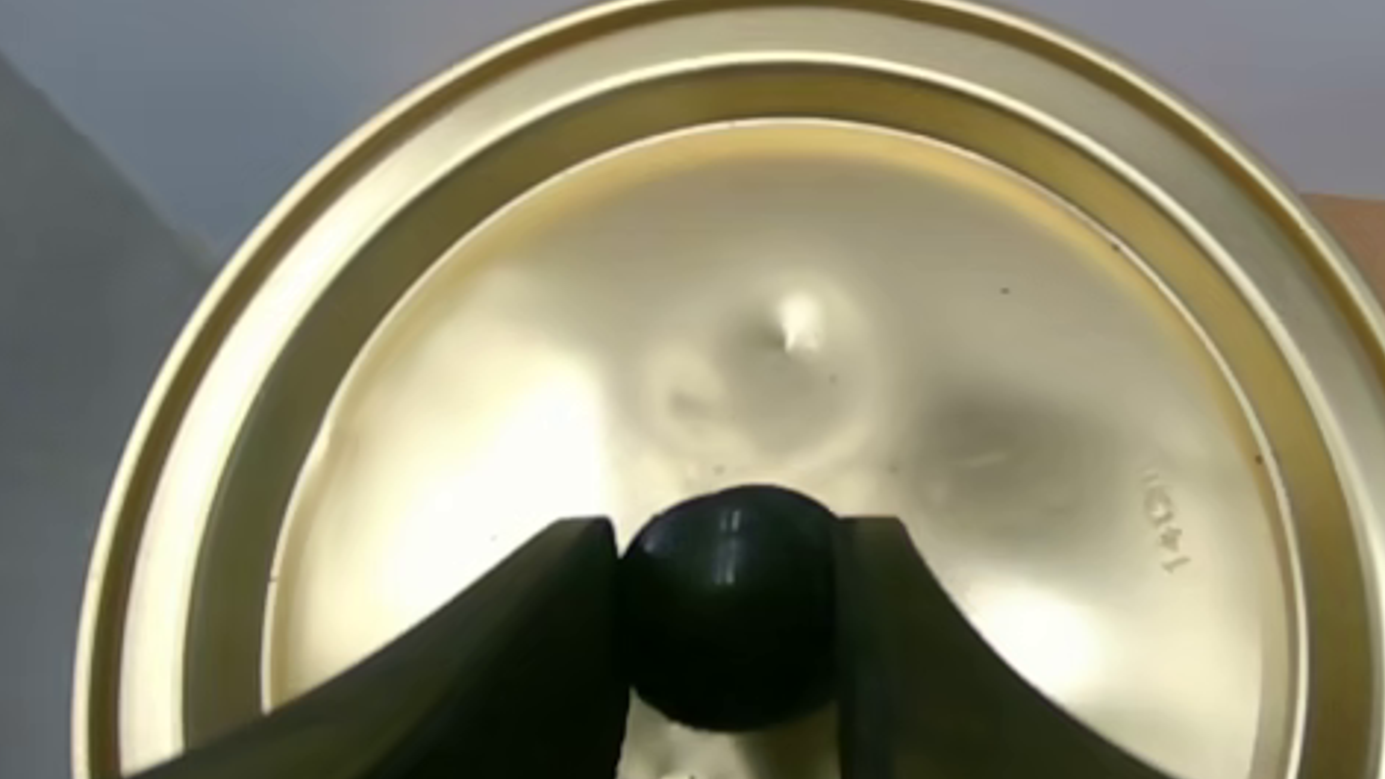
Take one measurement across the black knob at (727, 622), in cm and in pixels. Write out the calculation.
Physical size ≈ 2.5 cm
Edges: (727, 489), (727, 730)
Size in the image = 730 − 489 = 241 px
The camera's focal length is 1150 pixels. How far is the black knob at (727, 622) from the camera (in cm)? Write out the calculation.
Depth = focal length × physical size ÷ size in the image = 1150 × 2.5 ÷ 241 = 11.9 cm
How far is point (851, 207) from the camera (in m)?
0.15
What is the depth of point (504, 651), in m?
0.09
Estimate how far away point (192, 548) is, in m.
0.13
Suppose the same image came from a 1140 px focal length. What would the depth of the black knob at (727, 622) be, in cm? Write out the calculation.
Depth = focal length × physical size ÷ size in the image = 1140 × 2.5 ÷ 241 = 11.8 cm
